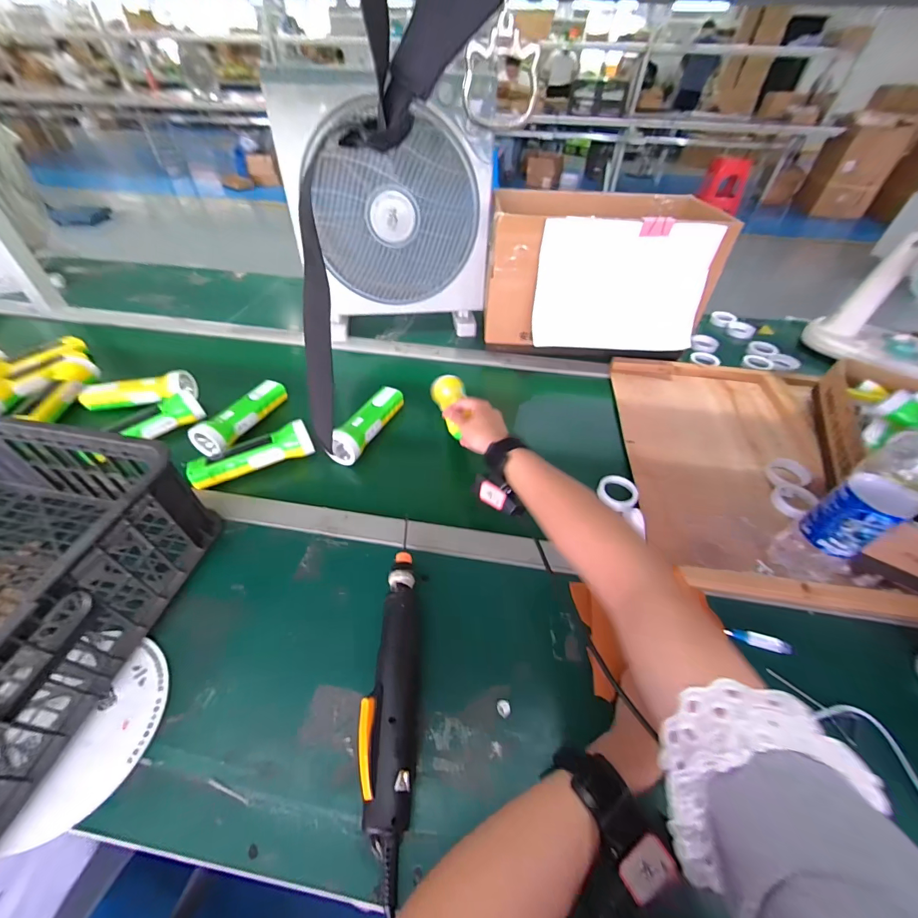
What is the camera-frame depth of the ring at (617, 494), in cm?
57.0
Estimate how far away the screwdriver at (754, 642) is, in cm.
42.5
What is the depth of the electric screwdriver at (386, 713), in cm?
38.9
